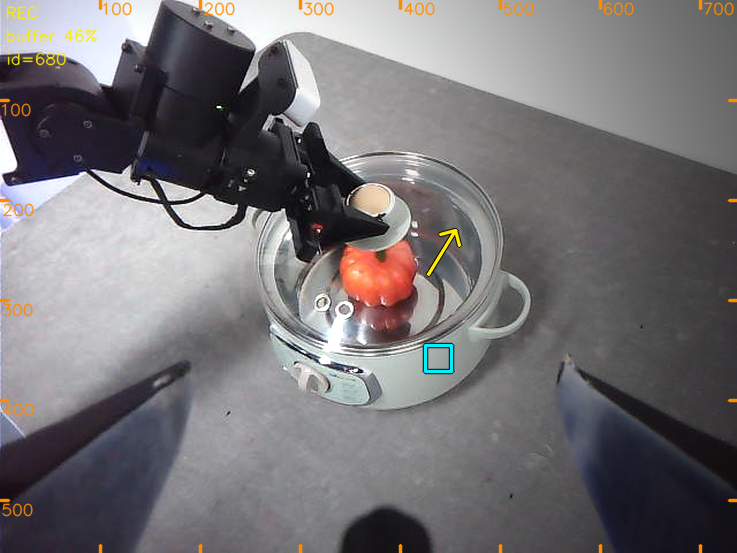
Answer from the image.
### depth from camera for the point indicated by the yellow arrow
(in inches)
~22.2 in

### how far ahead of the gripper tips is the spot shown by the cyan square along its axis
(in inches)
~11.3 in

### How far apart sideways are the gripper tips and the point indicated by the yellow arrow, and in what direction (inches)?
3.4 in right

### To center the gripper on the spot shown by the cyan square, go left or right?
Right

